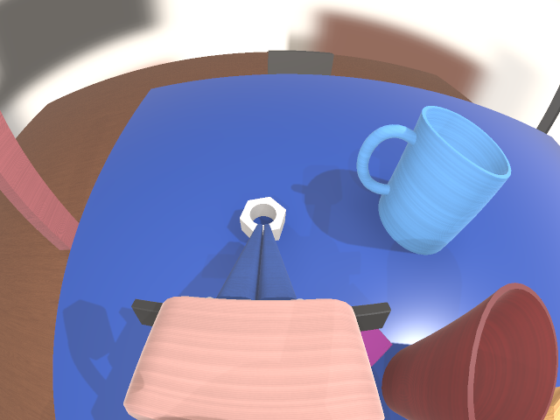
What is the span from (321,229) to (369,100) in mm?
301

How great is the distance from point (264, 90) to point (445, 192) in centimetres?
32.9

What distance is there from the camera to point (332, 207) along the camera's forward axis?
8.16 inches

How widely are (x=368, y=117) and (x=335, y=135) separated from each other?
0.089 meters

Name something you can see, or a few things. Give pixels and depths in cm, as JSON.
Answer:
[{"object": "cup", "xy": [451, 361], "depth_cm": 5.8}, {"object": "mug", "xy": [435, 178], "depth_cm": 12.9}, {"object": "nut", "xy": [262, 210], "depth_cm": 19.2}]

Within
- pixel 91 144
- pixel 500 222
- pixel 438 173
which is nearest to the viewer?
pixel 438 173

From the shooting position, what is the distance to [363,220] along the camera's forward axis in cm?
20.0

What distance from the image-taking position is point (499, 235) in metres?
0.193

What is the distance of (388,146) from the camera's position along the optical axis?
275mm

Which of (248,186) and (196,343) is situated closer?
(196,343)

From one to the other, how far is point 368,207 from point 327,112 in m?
0.179

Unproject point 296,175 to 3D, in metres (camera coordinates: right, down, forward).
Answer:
(0.016, -0.035, 0.231)

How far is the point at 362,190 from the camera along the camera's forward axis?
0.223 meters

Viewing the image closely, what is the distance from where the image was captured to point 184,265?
6.55 inches

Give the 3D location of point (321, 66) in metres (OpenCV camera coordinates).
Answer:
(0.341, -1.175, 1.631)

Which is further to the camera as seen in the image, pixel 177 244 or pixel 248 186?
pixel 248 186

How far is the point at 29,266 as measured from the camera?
3.013ft

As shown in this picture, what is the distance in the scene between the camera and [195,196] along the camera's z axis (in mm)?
209
